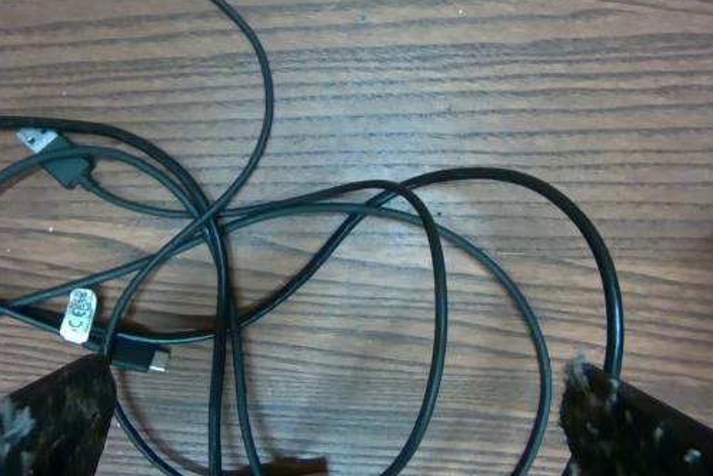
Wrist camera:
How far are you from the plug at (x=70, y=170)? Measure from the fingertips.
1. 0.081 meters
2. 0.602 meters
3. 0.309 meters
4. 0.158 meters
4.
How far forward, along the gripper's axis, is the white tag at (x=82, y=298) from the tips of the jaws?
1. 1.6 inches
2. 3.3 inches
2.
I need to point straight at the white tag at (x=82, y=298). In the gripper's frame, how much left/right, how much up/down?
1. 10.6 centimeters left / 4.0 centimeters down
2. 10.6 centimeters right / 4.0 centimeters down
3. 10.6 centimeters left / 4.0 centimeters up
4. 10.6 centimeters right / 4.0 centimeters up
1.
